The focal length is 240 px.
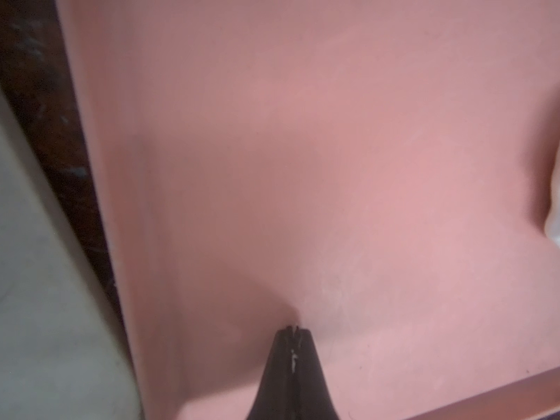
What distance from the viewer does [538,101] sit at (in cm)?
9.6

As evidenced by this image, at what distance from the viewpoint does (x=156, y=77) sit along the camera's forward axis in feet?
0.241

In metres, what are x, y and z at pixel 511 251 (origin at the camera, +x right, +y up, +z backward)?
(0.114, -0.019, -0.109)

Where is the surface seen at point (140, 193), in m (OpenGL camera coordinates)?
(-0.044, 0.005, -0.077)

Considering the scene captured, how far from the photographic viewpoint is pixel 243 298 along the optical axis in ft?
0.298

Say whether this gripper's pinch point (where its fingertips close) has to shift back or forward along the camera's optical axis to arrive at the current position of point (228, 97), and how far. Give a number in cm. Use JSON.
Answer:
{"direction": "back", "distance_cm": 1.8}

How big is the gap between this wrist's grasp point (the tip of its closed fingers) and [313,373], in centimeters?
2.6

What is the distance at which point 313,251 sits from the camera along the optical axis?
93 mm

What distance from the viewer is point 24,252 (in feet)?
0.247

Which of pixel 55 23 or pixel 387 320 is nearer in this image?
pixel 55 23

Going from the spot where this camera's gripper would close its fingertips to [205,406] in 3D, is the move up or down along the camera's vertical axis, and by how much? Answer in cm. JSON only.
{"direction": "down", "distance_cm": 2.3}

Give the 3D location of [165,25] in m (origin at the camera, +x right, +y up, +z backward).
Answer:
(-0.034, 0.051, -0.072)

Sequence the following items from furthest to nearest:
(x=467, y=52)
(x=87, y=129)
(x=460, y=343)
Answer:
1. (x=460, y=343)
2. (x=467, y=52)
3. (x=87, y=129)

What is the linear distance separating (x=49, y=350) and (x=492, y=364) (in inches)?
7.84

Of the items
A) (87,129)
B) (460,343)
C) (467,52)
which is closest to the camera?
(87,129)

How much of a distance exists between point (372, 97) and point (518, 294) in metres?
0.124

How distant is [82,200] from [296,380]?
0.087 m

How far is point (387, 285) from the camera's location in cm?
10.1

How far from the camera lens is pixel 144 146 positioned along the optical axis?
0.076 metres

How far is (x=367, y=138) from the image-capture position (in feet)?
0.287

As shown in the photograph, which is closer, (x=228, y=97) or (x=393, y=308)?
(x=228, y=97)

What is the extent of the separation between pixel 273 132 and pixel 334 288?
6.3cm

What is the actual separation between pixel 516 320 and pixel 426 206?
0.291 feet

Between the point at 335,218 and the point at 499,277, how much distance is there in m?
0.093

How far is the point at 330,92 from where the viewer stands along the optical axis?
0.083 metres

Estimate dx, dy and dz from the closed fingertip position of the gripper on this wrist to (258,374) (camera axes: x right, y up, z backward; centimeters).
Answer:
(-1.4, -1.3, -0.2)
